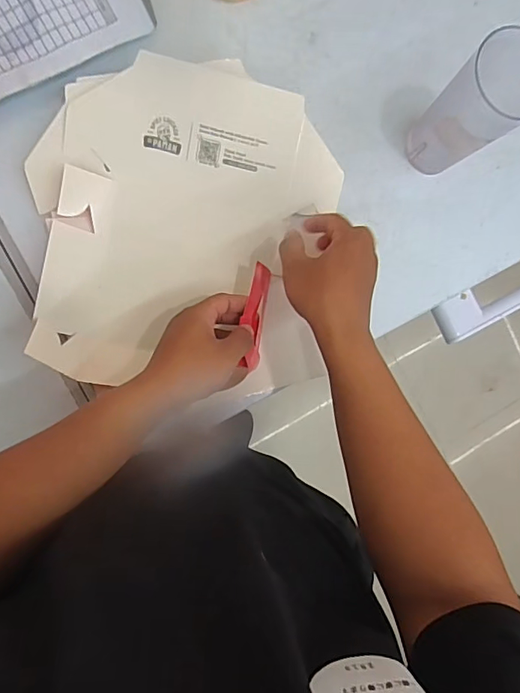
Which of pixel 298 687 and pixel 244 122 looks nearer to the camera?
pixel 298 687

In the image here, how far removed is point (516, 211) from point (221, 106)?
0.380 meters

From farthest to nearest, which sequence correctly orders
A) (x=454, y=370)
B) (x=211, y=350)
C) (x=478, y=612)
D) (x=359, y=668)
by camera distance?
(x=454, y=370), (x=211, y=350), (x=478, y=612), (x=359, y=668)

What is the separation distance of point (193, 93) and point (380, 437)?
1.258 ft

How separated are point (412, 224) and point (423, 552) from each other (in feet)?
1.273

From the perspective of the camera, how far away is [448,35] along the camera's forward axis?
0.580 m

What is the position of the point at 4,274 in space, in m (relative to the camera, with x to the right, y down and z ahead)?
(-0.263, -0.073, 0.497)

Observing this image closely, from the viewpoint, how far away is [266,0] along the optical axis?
0.554 m

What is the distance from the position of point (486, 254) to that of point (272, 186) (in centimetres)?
28.1

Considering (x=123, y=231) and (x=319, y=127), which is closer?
(x=123, y=231)

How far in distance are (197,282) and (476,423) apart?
4.412 ft

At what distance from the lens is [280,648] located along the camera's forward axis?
0.783 ft

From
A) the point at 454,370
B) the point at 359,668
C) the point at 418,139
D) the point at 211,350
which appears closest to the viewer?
the point at 359,668

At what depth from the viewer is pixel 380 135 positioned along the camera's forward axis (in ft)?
1.888

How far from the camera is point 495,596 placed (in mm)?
324

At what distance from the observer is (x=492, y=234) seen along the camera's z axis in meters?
0.600

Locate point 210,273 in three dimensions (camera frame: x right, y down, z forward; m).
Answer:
(-0.054, -0.079, 0.531)

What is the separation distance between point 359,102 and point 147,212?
279mm

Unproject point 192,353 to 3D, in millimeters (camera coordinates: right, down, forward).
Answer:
(-60, 7, 427)

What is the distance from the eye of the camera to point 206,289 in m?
0.532

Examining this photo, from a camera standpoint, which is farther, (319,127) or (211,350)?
(319,127)

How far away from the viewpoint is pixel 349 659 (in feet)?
0.851

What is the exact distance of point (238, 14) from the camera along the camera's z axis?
55.4 centimetres
